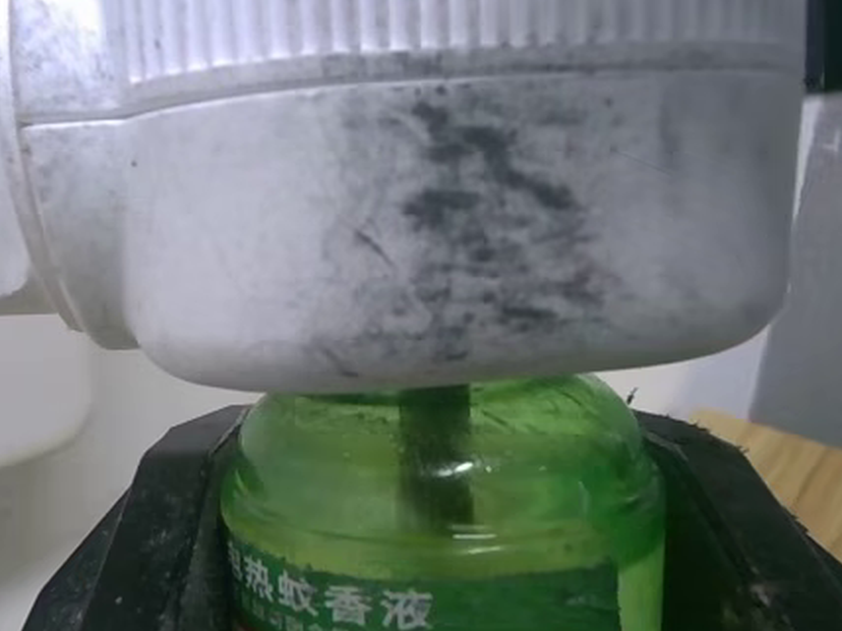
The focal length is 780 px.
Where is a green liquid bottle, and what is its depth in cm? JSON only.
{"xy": [441, 600], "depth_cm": 6.0}
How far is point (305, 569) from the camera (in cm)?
6.4
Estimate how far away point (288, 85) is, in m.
0.05
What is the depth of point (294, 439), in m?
0.07
